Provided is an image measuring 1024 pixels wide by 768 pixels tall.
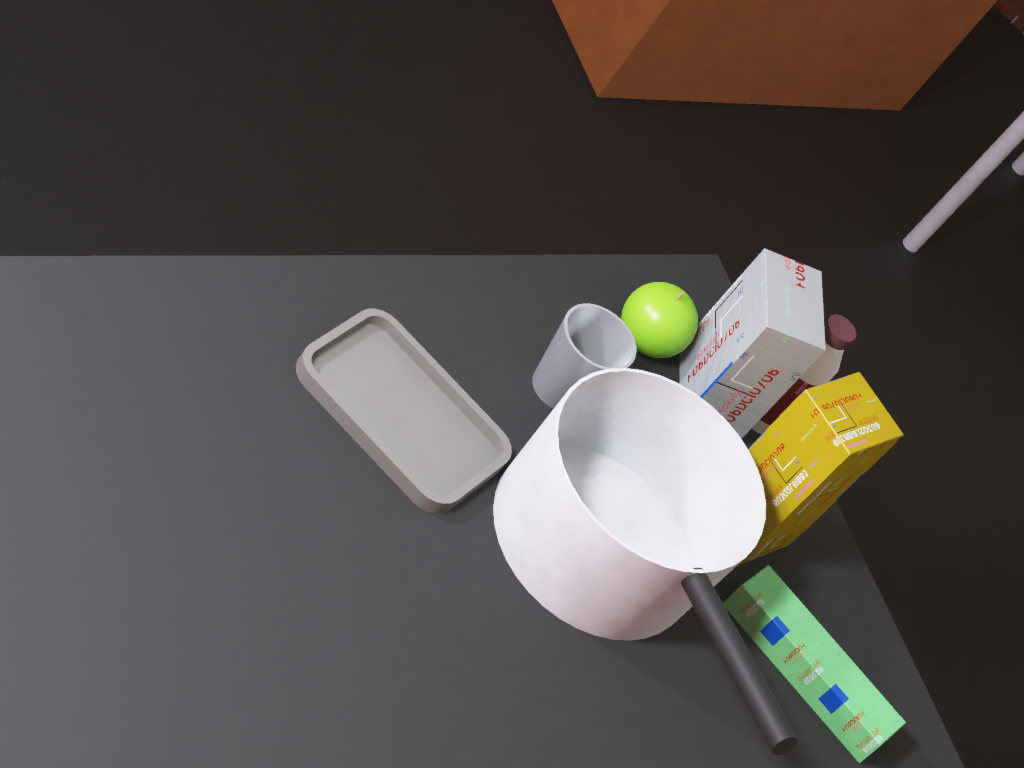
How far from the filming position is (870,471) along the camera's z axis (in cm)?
345.6

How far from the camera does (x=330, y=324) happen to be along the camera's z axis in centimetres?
208.1

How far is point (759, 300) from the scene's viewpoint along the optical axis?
214.5cm

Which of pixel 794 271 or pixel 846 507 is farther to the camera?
pixel 846 507

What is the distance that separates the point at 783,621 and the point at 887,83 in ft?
6.57

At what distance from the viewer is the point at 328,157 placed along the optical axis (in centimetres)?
330.5

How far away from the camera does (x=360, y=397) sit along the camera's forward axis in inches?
80.47

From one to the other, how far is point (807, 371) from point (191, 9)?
144.5 cm

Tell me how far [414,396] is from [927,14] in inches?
76.91

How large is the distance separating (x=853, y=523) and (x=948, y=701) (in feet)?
0.93

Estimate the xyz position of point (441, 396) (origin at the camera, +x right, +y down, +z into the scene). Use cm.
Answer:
(-6.0, 1.1, 208.9)

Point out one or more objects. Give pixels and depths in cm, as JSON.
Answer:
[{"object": "box", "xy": [817, 455], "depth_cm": 204.7}]

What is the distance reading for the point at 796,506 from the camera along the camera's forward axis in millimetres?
2076

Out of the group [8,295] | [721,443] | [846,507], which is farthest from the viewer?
[846,507]

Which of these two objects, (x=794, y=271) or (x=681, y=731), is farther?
(x=794, y=271)

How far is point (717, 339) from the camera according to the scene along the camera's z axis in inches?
86.61

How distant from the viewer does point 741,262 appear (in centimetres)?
359.3

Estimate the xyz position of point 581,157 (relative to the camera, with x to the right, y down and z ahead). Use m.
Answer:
(0.102, -0.331, 3.560)
